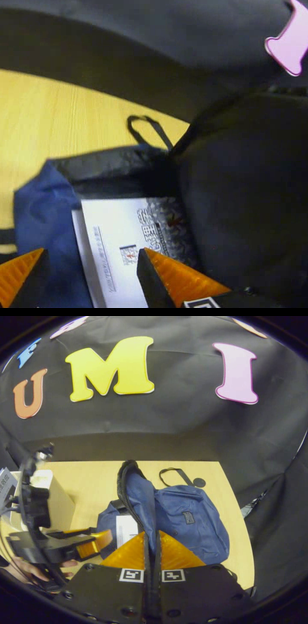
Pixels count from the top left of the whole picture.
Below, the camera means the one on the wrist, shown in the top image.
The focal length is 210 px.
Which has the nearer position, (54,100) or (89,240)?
(89,240)

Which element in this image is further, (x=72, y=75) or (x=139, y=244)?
(x=72, y=75)

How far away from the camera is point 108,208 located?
0.241 metres

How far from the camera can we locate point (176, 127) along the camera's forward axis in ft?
1.942

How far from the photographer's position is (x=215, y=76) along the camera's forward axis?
0.472 metres

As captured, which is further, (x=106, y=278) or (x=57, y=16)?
(x=57, y=16)

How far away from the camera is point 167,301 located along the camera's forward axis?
7.8cm

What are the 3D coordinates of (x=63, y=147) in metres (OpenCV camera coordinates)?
(-0.150, -0.013, 0.325)

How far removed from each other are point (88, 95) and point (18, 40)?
0.224 metres

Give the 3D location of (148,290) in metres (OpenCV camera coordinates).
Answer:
(0.003, 0.094, 0.103)

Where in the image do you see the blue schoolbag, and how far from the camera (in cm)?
(40, 212), 21.6 cm

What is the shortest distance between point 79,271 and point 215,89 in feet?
1.741

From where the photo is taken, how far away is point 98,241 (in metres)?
0.207

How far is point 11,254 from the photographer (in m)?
0.173

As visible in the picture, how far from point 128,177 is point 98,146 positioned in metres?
0.111

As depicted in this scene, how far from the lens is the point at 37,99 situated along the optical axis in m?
0.359

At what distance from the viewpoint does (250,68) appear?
0.447m

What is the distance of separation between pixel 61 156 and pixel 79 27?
28.9 centimetres

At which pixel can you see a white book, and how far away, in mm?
[115,244], 216 mm
